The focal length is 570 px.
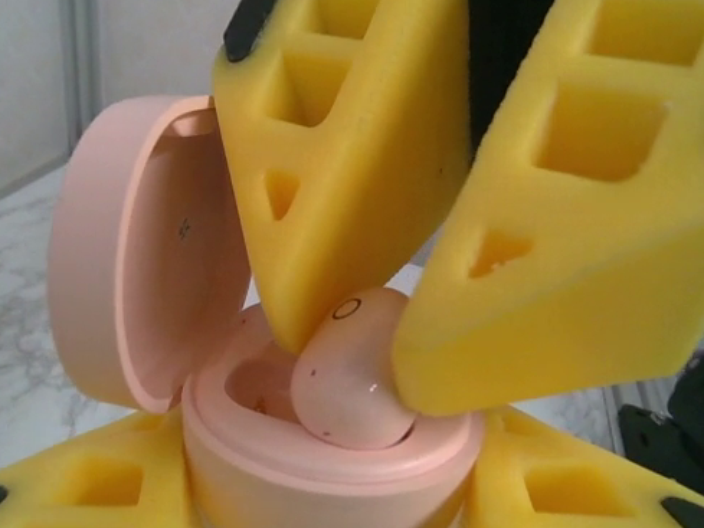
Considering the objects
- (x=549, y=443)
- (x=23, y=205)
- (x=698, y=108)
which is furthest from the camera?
(x=23, y=205)

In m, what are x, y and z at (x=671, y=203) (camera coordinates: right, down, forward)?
(0.027, -0.005, 0.049)

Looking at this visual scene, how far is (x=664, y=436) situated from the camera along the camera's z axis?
19.92 inches

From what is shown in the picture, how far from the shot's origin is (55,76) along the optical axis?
72.7 centimetres

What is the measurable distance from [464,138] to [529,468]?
0.056 metres

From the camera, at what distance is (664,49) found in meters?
0.058

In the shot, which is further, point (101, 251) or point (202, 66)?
point (202, 66)

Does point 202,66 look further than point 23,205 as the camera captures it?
Yes

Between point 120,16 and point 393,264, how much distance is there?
30.47 inches

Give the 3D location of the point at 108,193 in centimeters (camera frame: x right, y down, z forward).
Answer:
(-2.4, -0.7, 5.4)

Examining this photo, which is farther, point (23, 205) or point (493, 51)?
point (23, 205)

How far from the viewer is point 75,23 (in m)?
0.711

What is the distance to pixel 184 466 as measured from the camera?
0.206 ft

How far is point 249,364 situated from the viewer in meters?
0.071

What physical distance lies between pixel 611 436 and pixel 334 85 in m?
0.567

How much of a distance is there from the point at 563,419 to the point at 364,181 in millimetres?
542

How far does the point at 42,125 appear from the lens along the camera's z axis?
2.409 ft

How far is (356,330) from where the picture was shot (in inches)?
2.51

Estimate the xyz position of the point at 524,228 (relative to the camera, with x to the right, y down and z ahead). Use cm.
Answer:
(1.6, -0.3, 5.2)

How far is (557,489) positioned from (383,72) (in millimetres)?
54

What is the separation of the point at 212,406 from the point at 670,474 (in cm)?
52.0

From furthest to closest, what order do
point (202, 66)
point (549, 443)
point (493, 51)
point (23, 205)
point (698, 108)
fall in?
point (202, 66)
point (23, 205)
point (493, 51)
point (549, 443)
point (698, 108)

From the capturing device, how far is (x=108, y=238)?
53 millimetres
